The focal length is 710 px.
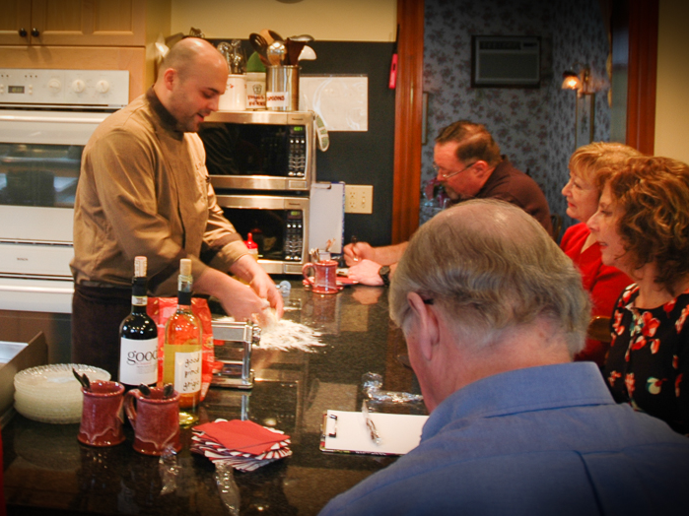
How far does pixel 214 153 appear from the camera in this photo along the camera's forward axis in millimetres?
3458

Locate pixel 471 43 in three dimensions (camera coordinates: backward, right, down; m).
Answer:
(-4.26, 0.76, -1.28)

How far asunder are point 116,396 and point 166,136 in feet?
4.15

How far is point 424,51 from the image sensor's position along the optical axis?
4.28m

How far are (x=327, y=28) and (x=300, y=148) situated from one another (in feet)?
3.02

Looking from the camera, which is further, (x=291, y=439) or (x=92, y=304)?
(x=92, y=304)

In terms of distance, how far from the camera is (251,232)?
3574mm

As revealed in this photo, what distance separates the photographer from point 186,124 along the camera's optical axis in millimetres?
2424

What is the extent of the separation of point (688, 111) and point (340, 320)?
173cm

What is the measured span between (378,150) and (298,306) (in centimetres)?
156

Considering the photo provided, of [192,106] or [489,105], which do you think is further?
[489,105]

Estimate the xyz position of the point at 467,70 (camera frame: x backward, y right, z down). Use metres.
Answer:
(-4.30, 0.74, -1.13)

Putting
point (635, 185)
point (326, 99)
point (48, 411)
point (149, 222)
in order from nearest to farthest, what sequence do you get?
point (48, 411), point (635, 185), point (149, 222), point (326, 99)

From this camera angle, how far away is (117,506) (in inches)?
43.4

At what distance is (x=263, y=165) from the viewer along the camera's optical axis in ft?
11.4

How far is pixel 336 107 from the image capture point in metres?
4.04

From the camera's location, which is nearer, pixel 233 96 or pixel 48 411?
pixel 48 411

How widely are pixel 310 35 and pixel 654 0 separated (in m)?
1.76

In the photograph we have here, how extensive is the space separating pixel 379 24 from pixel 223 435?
125 inches

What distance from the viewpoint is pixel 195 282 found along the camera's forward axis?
2.13 metres

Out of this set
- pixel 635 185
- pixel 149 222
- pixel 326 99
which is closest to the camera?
pixel 635 185

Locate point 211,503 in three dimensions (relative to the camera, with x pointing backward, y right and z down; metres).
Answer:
(-1.13, -0.21, 0.39)

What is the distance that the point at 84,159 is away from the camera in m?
2.27
